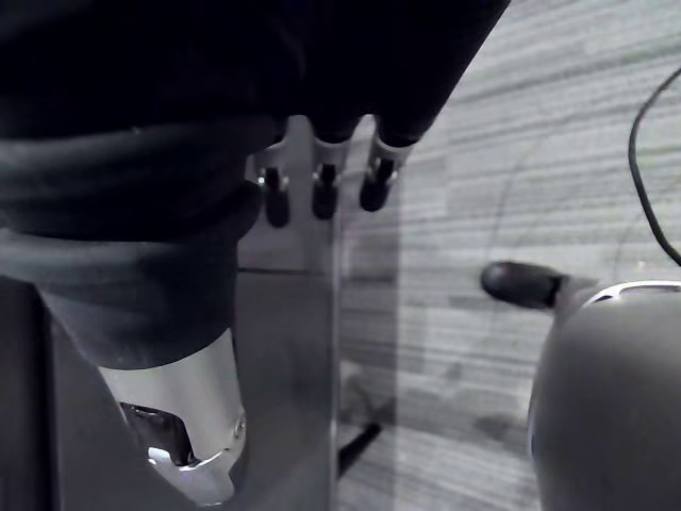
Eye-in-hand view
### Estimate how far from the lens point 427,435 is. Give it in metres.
0.576 metres or so.

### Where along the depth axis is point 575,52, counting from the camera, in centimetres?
It's 47.9 centimetres away.

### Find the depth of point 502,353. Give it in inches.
Approximately 20.2 inches.

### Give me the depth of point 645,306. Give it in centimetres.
14.8 centimetres, roughly.

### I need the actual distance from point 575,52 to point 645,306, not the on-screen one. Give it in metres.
Close to 0.526 metres.

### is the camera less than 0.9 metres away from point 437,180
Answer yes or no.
Yes.

